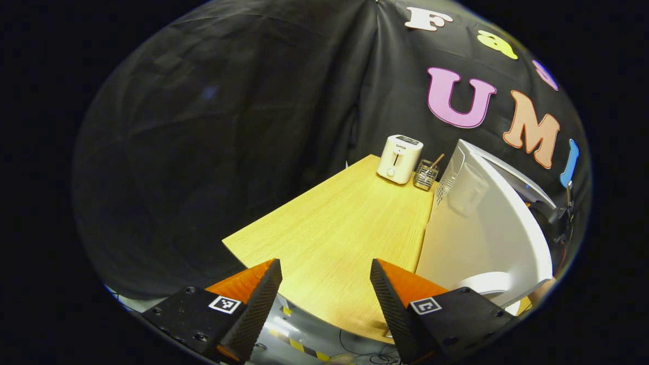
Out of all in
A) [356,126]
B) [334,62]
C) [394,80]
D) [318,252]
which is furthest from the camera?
[356,126]

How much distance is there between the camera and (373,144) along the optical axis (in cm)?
84.9

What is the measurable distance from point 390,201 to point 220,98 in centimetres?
56.7

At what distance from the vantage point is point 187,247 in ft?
1.307

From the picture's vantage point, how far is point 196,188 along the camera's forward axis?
15.02 inches

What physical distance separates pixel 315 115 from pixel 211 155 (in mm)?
408

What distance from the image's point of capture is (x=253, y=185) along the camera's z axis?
54.7 cm

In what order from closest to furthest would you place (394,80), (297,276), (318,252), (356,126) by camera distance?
(297,276), (318,252), (394,80), (356,126)

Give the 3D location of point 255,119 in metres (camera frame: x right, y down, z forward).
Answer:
(-0.195, -0.205, 0.441)

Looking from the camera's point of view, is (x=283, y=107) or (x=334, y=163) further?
(x=334, y=163)

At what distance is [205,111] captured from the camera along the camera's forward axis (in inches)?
12.32

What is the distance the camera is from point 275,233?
0.321 metres

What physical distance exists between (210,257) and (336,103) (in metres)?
0.886

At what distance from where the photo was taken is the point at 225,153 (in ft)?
1.366

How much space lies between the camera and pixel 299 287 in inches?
8.93

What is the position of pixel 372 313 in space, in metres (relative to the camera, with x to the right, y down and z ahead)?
(0.074, 0.231, 0.190)

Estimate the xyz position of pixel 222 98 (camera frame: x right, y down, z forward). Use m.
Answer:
(-0.252, -0.235, 0.330)

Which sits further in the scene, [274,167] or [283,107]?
[274,167]

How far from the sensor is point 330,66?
0.539m

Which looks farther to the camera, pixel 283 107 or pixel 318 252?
pixel 283 107

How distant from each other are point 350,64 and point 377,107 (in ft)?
0.909

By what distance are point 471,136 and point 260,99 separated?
2.625ft

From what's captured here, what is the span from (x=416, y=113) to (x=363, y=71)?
1.109ft
